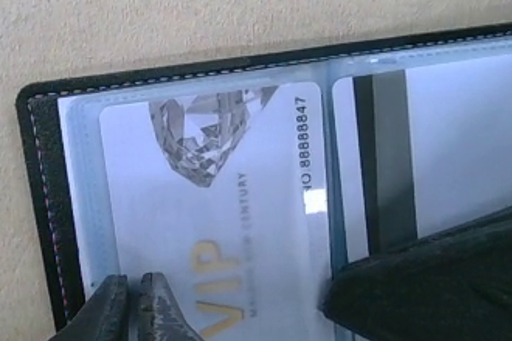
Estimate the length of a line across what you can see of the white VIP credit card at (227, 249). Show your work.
Physical span ~ 5.4 cm
Opposite edges: (119, 261), (327, 239)
Span in the image = sqrt((327 - 119)**2 + (261 - 239)**2) = 209 px
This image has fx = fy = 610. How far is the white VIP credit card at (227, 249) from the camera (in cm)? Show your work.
Depth = focal length * physical span / span in the image = 610 * 5.4 / 209 = 15.8 cm
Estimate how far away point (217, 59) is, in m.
0.153
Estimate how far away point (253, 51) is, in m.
0.158
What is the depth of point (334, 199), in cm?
15.5
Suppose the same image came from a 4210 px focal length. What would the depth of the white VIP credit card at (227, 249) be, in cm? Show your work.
Depth = focal length * physical span / span in the image = 4210 * 5.4 / 209 = 108.8 cm
